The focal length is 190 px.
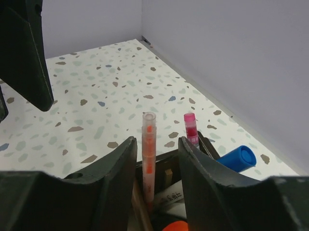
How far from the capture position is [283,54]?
302 millimetres

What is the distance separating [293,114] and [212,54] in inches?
8.17

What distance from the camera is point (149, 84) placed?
0.46 m

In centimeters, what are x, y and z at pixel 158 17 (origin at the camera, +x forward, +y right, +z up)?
(55.1, 0.1, 29.5)

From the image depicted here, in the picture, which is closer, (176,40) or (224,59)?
(224,59)

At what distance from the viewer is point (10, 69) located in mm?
150

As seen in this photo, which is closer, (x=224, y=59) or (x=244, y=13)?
(x=244, y=13)

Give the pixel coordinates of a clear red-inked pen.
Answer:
[148, 149]

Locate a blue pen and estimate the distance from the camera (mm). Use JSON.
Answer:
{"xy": [236, 158], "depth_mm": 125}

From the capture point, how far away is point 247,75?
0.37 meters

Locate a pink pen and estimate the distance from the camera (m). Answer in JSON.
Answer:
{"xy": [192, 127], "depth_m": 0.160}

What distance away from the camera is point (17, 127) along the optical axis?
0.34 meters

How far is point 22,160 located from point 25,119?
9.3 cm

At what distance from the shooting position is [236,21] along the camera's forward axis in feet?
1.16

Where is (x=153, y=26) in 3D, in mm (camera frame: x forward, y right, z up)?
(588, -14, 286)

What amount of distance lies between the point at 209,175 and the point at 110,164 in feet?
0.15

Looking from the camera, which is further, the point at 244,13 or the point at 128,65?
the point at 128,65

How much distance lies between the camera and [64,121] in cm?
36.3

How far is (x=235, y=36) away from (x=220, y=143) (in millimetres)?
210

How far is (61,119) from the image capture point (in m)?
0.36
